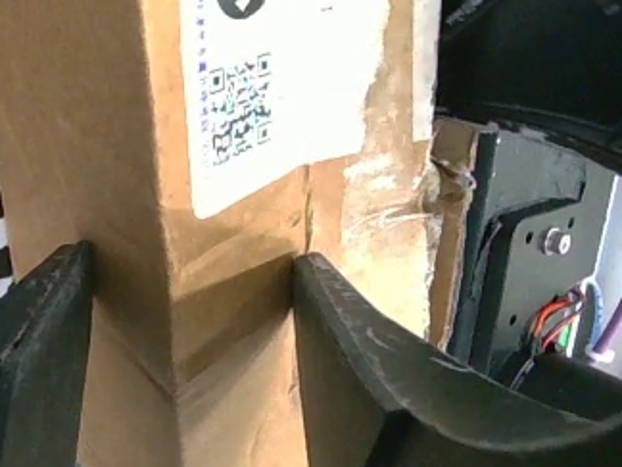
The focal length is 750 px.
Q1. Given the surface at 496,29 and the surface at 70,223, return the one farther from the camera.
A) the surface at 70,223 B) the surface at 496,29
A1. B

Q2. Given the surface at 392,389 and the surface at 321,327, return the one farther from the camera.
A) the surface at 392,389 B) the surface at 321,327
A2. B

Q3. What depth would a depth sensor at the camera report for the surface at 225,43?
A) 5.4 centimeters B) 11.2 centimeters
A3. B

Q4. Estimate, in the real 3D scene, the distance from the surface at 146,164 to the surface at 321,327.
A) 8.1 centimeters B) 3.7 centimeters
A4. B

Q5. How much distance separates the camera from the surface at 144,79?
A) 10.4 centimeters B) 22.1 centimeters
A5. A

